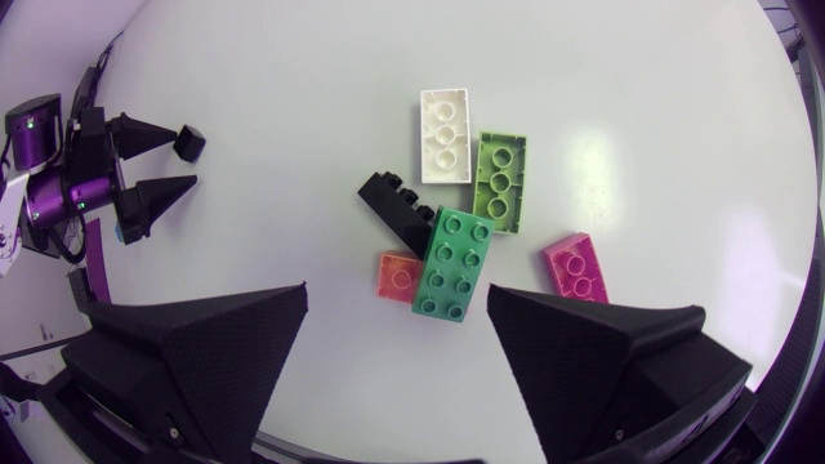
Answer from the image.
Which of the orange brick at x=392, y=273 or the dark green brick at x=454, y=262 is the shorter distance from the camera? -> The dark green brick.
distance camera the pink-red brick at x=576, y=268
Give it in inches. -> 6 in.
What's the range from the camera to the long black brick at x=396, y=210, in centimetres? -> 18 cm.
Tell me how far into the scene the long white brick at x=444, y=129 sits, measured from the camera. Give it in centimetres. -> 18 cm.
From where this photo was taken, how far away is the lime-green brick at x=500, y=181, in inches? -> 7 in.
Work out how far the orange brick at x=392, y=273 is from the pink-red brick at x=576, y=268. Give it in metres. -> 0.12 m.
